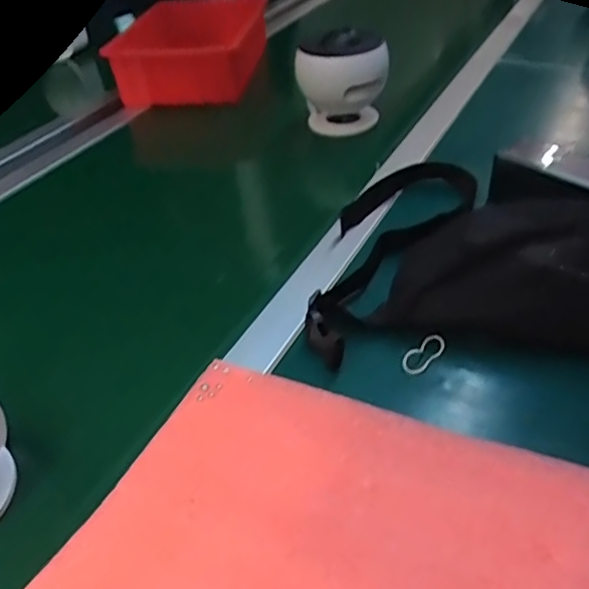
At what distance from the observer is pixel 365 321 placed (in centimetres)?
48.4

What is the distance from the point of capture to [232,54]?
87.8cm

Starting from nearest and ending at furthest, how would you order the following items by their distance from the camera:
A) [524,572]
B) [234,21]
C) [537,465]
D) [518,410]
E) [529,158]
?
[524,572]
[537,465]
[518,410]
[529,158]
[234,21]

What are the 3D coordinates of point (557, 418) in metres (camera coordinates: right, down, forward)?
(0.185, 0.087, 0.410)

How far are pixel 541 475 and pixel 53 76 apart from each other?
117.0cm

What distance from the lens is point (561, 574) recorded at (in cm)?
30.9

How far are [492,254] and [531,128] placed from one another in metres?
0.46

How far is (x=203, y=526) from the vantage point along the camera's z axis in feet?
1.11

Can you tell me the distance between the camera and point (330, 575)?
311 millimetres

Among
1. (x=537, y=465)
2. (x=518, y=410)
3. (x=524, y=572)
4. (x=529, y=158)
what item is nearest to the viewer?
(x=524, y=572)

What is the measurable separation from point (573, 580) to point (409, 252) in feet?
0.93

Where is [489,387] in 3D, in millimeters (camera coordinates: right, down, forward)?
(141, 67, 421)

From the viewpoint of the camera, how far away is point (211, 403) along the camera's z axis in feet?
1.35

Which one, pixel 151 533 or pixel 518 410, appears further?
pixel 518 410

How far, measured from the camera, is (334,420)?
15.28 inches

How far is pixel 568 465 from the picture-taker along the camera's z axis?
1.142 ft

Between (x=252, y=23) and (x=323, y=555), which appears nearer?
(x=323, y=555)

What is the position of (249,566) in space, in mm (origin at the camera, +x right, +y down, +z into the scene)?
(-24, 148, 318)

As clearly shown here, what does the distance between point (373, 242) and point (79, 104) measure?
885 millimetres

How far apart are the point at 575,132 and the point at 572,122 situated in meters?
0.02

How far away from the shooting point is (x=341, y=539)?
12.82 inches

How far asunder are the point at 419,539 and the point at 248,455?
0.11 m
